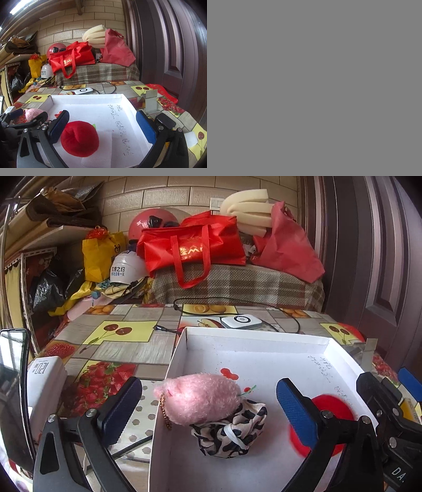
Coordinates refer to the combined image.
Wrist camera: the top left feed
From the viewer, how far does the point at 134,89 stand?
0.42 m

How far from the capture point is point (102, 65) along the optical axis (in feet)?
2.04

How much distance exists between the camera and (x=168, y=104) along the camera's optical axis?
24.8 cm

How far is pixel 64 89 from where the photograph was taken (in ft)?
1.54

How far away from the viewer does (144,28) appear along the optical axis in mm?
502

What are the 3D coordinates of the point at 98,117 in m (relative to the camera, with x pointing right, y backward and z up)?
(-0.014, -0.233, -0.092)

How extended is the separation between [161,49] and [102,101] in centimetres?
69.8

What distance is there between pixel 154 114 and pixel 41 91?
63.9 cm

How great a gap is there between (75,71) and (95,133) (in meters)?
0.57

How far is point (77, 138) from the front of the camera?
0.10 meters

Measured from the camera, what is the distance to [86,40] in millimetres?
622

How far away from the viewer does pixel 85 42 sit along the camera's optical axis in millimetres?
583

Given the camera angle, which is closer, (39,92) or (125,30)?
(39,92)

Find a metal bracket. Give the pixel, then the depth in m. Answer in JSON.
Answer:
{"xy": [150, 103], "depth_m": 0.245}

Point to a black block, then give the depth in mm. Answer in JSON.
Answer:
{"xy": [165, 121], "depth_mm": 148}

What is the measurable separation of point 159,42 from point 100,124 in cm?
80.6

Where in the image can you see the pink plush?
(33, 113)

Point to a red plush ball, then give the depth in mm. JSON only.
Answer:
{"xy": [79, 139], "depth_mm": 98}

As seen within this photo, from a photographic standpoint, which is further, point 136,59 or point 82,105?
point 136,59

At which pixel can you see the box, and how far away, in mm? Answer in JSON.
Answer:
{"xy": [86, 96], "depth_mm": 294}

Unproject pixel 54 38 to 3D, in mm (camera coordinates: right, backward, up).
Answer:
(-614, -742, 637)

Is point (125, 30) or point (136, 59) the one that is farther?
point (125, 30)
